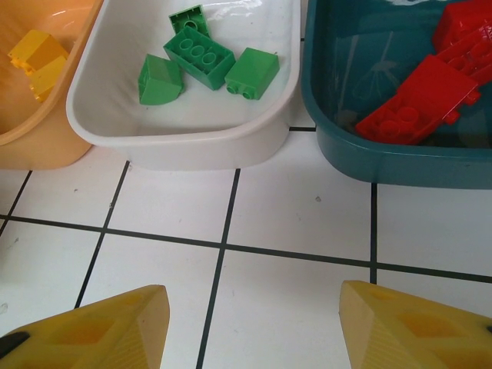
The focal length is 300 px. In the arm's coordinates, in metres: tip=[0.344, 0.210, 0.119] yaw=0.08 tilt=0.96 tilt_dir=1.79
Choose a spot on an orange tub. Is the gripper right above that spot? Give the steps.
Orange tub: pixel (38, 140)
Going straight down, the gripper lands at: (286, 323)
Error right in the picture ≈ -0.171 m
Error up in the picture ≈ 0.125 m
Picture right, in the arm's axes = (cos(yaw), sin(yaw)) = (cos(0.08), sin(0.08)) = (0.997, 0.080)
Picture up, in the arm's axes = (-sin(yaw), cos(yaw)) = (-0.080, 0.997)
Move = error right * picture right + error up * picture up = -0.171 * (0.997, 0.080) + 0.125 * (-0.080, 0.997) = (-0.180, 0.111) m
Goal = tip + move = (0.344, 0.210) + (-0.180, 0.111) = (0.164, 0.321) m
Length of the move = sqrt((-0.180)^2 + 0.111^2) = 0.211 m
Lined up (within 0.02 m)? 0.211 >= 0.02, so no
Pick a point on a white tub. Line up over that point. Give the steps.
White tub: pixel (217, 114)
Going straight down, the gripper lands at: (286, 323)
Error right in the picture ≈ -0.046 m
Error up in the picture ≈ 0.163 m
Picture right, in the arm's axes = (cos(yaw), sin(yaw)) = (cos(0.08), sin(0.08)) = (0.997, 0.080)
Picture up, in the arm's axes = (-sin(yaw), cos(yaw)) = (-0.080, 0.997)
Move = error right * picture right + error up * picture up = -0.046 * (0.997, 0.080) + 0.163 * (-0.080, 0.997) = (-0.059, 0.159) m
Goal = tip + move = (0.344, 0.210) + (-0.059, 0.159) = (0.285, 0.369) m
Length of the move = sqrt((-0.059)^2 + 0.159^2) = 0.170 m
Lined up to begin with (within 0.02 m)? 0.170 >= 0.02, so no
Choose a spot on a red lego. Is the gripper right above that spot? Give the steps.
Red lego: pixel (427, 100)
Going straight down, the gripper lands at: (286, 323)
Error right in the picture ≈ 0.108 m
Error up in the picture ≈ 0.133 m
Picture right, in the arm's axes = (cos(yaw), sin(yaw)) = (cos(0.08), sin(0.08)) = (0.997, 0.080)
Picture up, in the arm's axes = (-sin(yaw), cos(yaw)) = (-0.080, 0.997)
Move = error right * picture right + error up * picture up = 0.108 * (0.997, 0.080) + 0.133 * (-0.080, 0.997) = (0.097, 0.141) m
Goal = tip + move = (0.344, 0.210) + (0.097, 0.141) = (0.441, 0.351) m
Length of the move = sqrt(0.097^2 + 0.141^2) = 0.171 m
Lined up (within 0.02 m)? 0.171 >= 0.02, so no
